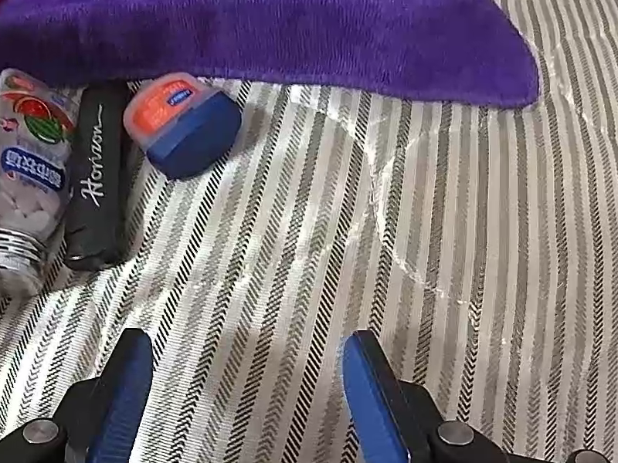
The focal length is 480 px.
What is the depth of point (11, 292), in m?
0.15
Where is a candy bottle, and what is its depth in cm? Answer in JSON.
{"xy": [23, 174], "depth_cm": 14.8}
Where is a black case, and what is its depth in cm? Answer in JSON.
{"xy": [96, 177], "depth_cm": 16.2}
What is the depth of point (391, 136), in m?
0.17
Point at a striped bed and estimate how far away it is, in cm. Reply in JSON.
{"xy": [510, 235], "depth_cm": 14.4}
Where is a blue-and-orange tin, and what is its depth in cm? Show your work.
Position in the image: (185, 123)
Edge pixels: (150, 162), (213, 87)
Size in pixels = sqrt((213 - 150)^2 + (162 - 87)^2) = 98 px
Actual size: about 3.5 cm
Depth = focal length * actual size / size in pixels = 480 * 3.5 / 98 = 17.1 cm
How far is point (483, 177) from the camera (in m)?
0.15
